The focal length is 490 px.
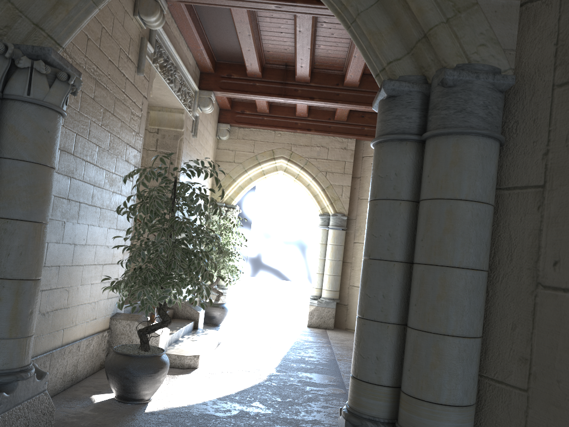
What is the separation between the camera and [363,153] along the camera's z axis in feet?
25.3

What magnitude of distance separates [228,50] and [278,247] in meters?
4.45

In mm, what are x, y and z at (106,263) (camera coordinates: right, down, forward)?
(-1350, 204, 3743)

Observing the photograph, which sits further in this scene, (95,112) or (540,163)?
(95,112)

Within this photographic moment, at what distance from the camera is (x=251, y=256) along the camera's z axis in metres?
9.42

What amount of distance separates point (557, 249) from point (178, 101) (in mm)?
4415

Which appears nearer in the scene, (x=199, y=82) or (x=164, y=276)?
(x=164, y=276)

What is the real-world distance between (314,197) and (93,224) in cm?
467

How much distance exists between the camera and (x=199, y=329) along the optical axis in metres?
5.45

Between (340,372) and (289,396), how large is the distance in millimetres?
1121

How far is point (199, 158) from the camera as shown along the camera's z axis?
6531mm

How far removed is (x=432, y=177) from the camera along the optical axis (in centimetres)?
175

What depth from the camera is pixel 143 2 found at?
3.73 meters

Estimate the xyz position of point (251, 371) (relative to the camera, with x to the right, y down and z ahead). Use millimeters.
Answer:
(-283, 1177, 4285)

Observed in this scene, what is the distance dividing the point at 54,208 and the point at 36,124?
1023 mm

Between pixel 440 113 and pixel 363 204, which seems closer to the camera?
pixel 440 113

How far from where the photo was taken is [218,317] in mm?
6502

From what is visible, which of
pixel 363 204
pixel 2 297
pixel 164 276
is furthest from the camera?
pixel 363 204

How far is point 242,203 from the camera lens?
9461 millimetres

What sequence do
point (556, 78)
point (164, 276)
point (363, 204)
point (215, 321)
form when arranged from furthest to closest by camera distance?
point (363, 204) → point (215, 321) → point (164, 276) → point (556, 78)

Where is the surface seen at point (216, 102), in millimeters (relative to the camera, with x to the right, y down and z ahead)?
(-999, -1972, 7224)

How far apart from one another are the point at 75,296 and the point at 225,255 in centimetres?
313

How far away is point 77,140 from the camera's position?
3057mm
